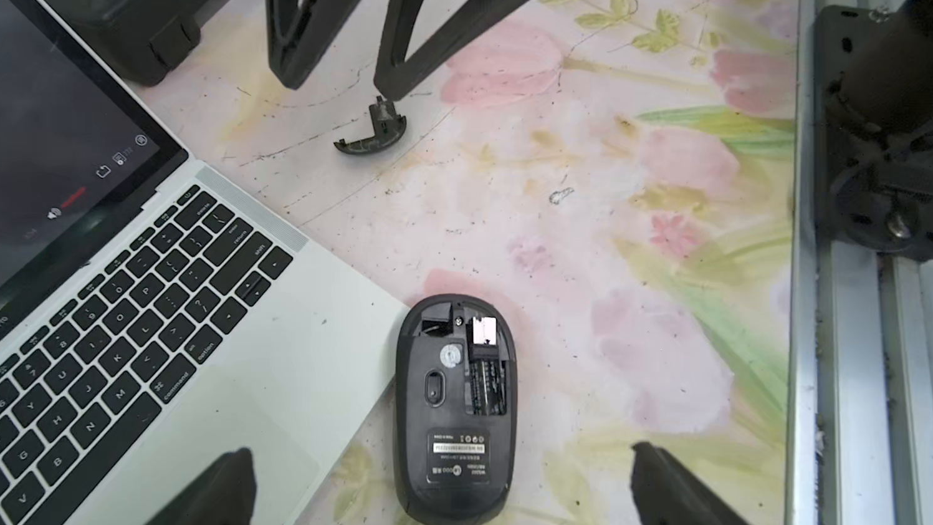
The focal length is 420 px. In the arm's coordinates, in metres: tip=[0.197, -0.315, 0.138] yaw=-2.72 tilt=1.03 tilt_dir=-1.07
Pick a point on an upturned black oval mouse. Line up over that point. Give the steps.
Upturned black oval mouse: pixel (455, 418)
Where the gripper would land: (475, 493)
Offset right in the image: about -0.007 m
Offset up in the image: about 0.027 m
Image right, in the arm's axes = (cos(yaw), sin(yaw)) = (cos(-2.72), sin(-2.72)) = (-0.912, -0.409)
Image up, in the arm's axes = (-sin(yaw), cos(yaw)) = (0.409, -0.912)
Move = offset right * image right + offset up * image up = -0.007 * (-0.912, -0.409) + 0.027 * (0.409, -0.912) = (0.017, -0.022) m
Goal = tip + move = (0.197, -0.315) + (0.017, -0.022) = (0.214, -0.337) m
Length of the move = sqrt(0.017^2 + (-0.022)^2) = 0.028 m
Lined up to begin with (within 0.02 m)? 0.028 >= 0.02, so no
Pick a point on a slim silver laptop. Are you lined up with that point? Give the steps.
Slim silver laptop: pixel (267, 338)
Where the gripper would land: (475, 493)
Offset right in the image: about -0.114 m
Offset up in the image: about 0.072 m
Image right, in the arm's axes = (cos(yaw), sin(yaw)) = (cos(-2.72), sin(-2.72)) = (-0.912, -0.409)
Image up, in the arm's axes = (-sin(yaw), cos(yaw)) = (0.409, -0.912)
Move = offset right * image right + offset up * image up = -0.114 * (-0.912, -0.409) + 0.072 * (0.409, -0.912) = (0.133, -0.019) m
Goal = tip + move = (0.197, -0.315) + (0.133, -0.019) = (0.330, -0.334) m
Length of the move = sqrt(0.133^2 + (-0.019)^2) = 0.134 m
Lined up (within 0.02 m)? 0.134 >= 0.02, so no
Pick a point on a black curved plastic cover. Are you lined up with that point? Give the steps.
Black curved plastic cover: pixel (374, 132)
Where the gripper would land: (475, 493)
Offset right in the image: about -0.067 m
Offset up in the image: about 0.221 m
Image right, in the arm's axes = (cos(yaw), sin(yaw)) = (cos(-2.72), sin(-2.72)) = (-0.912, -0.409)
Image up, in the arm's axes = (-sin(yaw), cos(yaw)) = (0.409, -0.912)
Move = offset right * image right + offset up * image up = -0.067 * (-0.912, -0.409) + 0.221 * (0.409, -0.912) = (0.151, -0.174) m
Goal = tip + move = (0.197, -0.315) + (0.151, -0.174) = (0.348, -0.489) m
Length of the move = sqrt(0.151^2 + (-0.174)^2) = 0.230 m
Lined up (within 0.02 m)? 0.230 >= 0.02, so no
